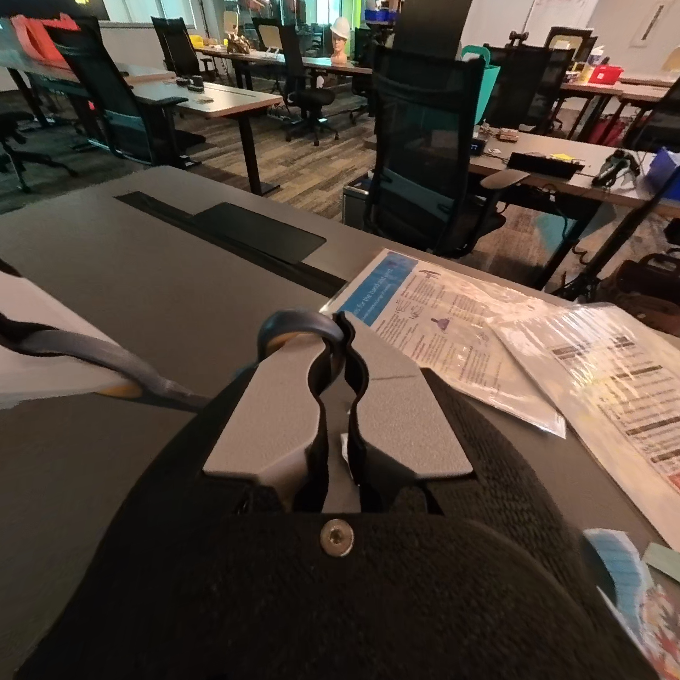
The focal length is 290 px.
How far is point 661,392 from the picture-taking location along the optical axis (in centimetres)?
31.5

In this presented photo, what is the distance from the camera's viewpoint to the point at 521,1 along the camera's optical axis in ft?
15.280

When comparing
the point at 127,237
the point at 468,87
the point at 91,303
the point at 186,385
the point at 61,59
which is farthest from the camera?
the point at 61,59

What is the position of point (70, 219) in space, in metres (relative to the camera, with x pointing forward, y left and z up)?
(0.513, 0.485, 0.217)

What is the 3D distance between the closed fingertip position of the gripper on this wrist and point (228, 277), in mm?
324

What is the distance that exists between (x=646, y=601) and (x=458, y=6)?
1912 millimetres

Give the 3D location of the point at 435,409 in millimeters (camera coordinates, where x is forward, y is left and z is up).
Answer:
(80, -27, -20)

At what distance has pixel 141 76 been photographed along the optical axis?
7.756 ft

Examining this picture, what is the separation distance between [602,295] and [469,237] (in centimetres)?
79.6

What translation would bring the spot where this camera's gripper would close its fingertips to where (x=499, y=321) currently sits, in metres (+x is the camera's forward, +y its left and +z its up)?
(0.227, -0.213, 0.011)

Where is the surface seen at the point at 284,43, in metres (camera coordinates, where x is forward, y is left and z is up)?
(3.178, 0.613, 3.304)

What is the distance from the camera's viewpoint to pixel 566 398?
0.997ft

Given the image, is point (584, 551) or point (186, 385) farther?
point (186, 385)

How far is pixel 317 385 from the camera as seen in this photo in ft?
0.347

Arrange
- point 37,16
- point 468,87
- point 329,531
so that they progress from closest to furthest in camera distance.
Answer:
1. point 329,531
2. point 468,87
3. point 37,16

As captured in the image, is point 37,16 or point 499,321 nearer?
point 499,321

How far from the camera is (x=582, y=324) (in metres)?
0.382

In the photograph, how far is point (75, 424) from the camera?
0.267m

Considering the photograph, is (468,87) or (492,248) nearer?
(468,87)

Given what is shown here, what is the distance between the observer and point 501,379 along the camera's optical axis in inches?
12.57

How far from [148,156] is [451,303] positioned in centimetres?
247.1

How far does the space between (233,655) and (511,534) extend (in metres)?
0.049

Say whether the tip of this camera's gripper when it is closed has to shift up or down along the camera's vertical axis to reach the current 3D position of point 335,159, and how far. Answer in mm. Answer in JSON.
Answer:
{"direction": "up", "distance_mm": 2064}

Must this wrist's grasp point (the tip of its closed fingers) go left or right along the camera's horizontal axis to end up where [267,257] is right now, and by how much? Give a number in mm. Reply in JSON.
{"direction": "left", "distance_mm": 116}

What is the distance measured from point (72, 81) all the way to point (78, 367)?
362.9 cm

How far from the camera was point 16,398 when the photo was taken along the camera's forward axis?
0.119 metres

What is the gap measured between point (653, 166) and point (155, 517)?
192.4cm
